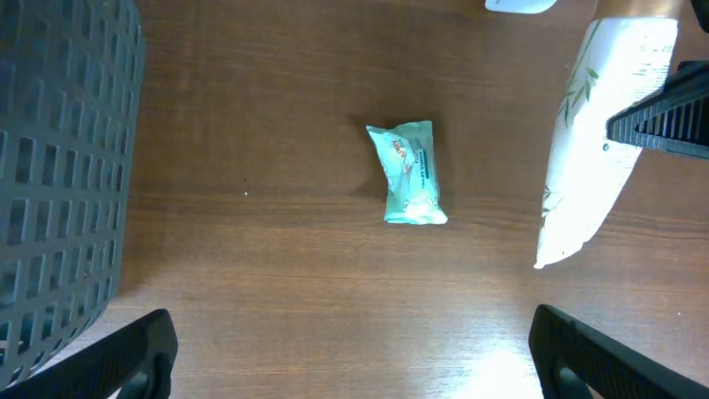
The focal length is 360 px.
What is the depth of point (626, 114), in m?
0.259
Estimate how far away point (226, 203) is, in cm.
41.1
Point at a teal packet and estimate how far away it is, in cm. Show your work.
Pixel: (409, 175)
Opposite edges: (399, 124), (415, 224)
Size in pixels = sqrt((415 - 399)^2 + (224 - 124)^2) = 101 px
True size: about 11.5 cm
Distance from the camera = focal length * true size / size in pixels = 360 * 11.5 / 101 = 41.0 cm
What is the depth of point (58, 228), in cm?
25.5
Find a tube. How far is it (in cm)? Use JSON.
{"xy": [594, 144], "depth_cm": 28.5}
